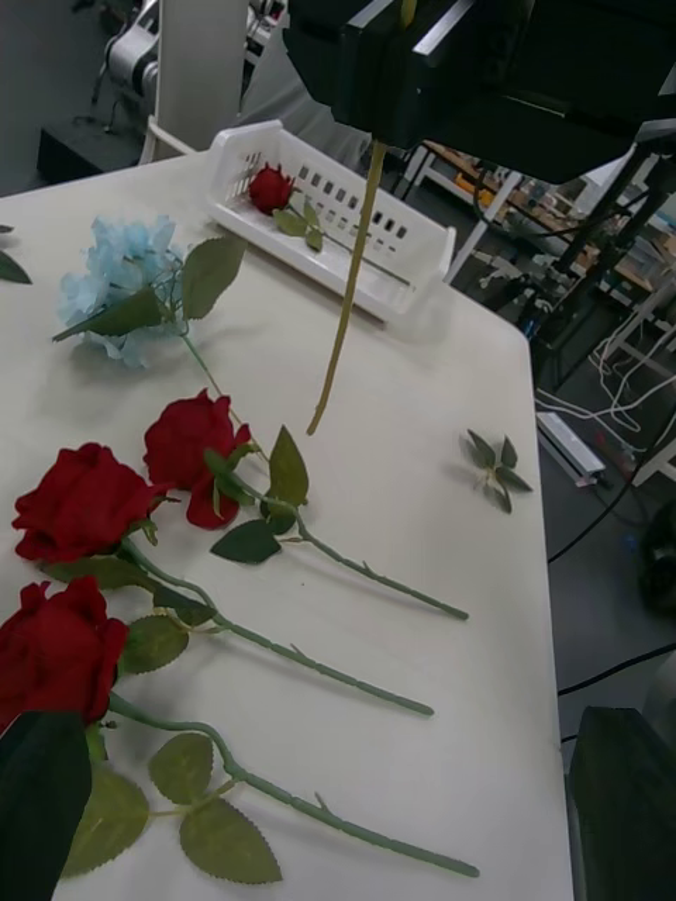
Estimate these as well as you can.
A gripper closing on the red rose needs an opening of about 7cm.
